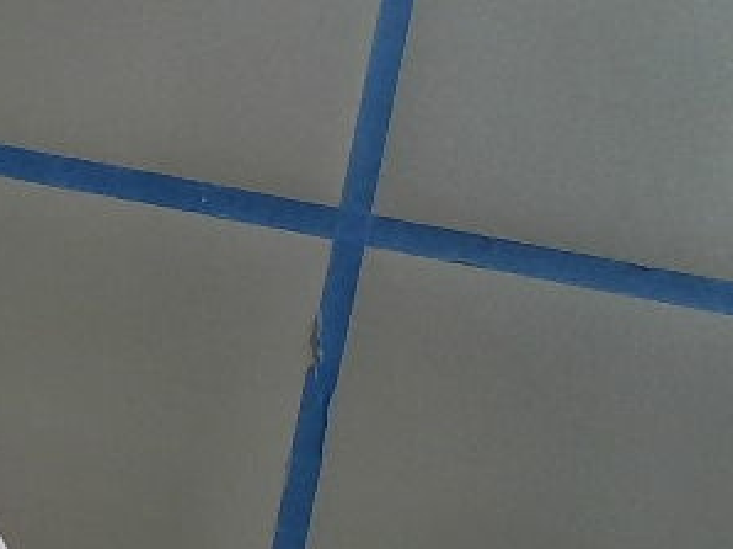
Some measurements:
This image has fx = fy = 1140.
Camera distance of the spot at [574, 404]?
Roughly 14.1 inches
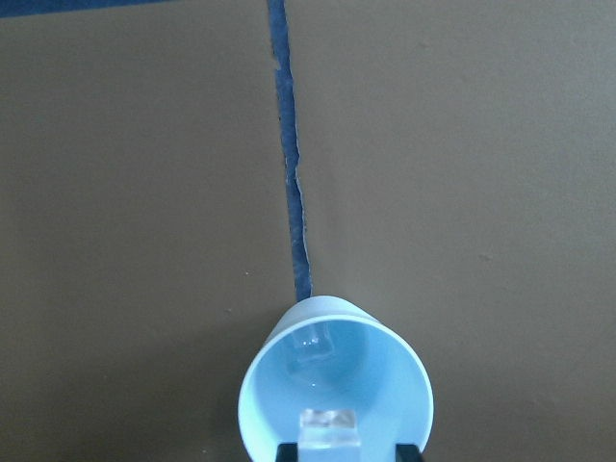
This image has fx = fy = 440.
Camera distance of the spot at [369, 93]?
Roughly 9.8 inches
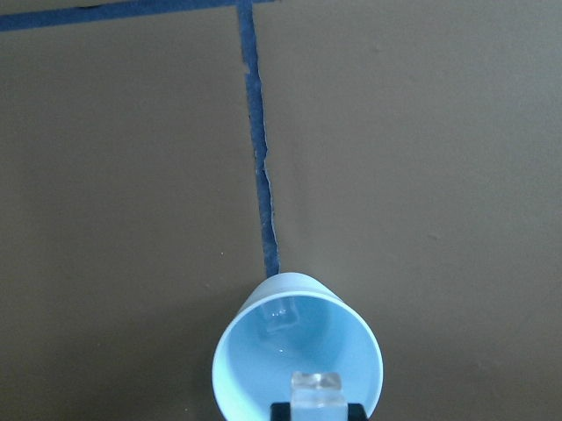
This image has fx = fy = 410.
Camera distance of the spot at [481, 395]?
Roughly 10.7 inches
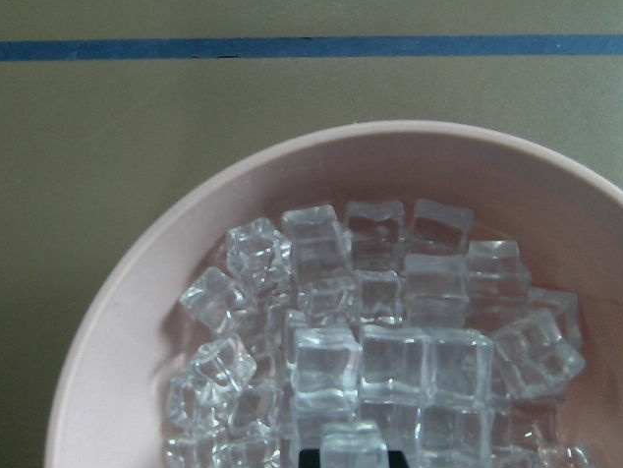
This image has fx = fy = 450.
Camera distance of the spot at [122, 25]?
Roughly 9.0 inches
